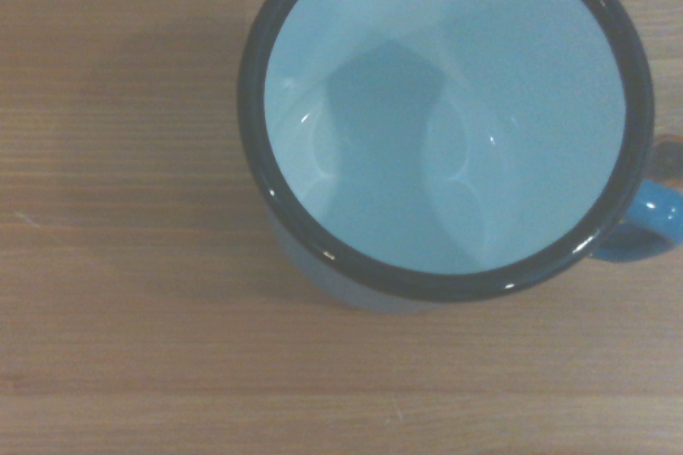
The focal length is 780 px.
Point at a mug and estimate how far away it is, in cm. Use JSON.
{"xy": [449, 111], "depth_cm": 24.0}
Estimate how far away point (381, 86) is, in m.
0.242
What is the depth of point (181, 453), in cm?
23.6
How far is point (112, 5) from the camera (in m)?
0.260
